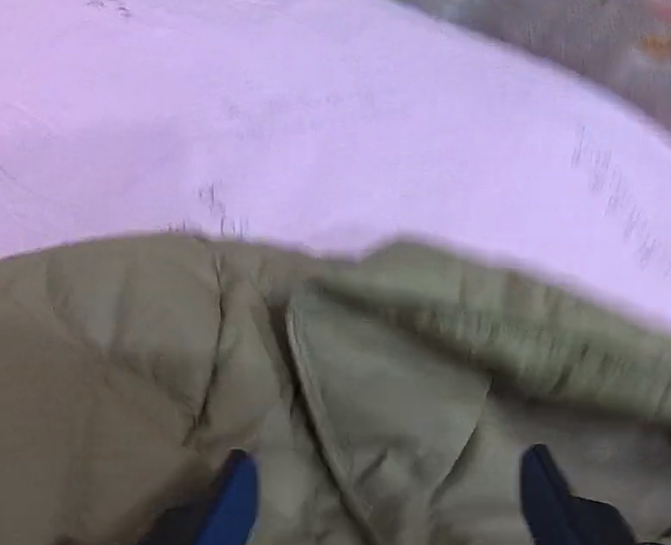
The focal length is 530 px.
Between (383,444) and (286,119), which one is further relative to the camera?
(286,119)

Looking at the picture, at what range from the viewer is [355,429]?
14.2 centimetres

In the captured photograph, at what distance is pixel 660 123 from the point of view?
1.235 feet

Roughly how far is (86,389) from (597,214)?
0.269 metres

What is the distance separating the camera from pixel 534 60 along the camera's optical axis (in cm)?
37.0

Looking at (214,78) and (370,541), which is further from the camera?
(214,78)

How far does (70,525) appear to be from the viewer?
91 mm

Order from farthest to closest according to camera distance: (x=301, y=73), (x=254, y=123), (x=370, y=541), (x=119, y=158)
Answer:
(x=301, y=73), (x=254, y=123), (x=119, y=158), (x=370, y=541)

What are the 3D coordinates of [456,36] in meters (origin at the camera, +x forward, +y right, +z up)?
(0.351, 0.083, 0.171)

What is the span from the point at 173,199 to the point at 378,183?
9.1 centimetres

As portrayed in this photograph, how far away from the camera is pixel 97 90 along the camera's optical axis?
0.204 m

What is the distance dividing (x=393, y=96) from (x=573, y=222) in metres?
0.118

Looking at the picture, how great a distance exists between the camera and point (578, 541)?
7.1cm

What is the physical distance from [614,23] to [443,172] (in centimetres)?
21.6

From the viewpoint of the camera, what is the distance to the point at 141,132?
20.4 centimetres

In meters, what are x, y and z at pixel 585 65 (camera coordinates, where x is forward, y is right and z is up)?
(0.359, 0.189, 0.165)

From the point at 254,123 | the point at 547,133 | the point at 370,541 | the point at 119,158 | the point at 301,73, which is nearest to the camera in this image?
the point at 370,541

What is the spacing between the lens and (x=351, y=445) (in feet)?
0.465

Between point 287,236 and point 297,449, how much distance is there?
0.086m

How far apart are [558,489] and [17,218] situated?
17.6cm

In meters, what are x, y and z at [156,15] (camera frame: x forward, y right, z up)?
(0.247, -0.096, 0.136)

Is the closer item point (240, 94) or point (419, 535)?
point (419, 535)

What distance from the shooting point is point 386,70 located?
292 millimetres
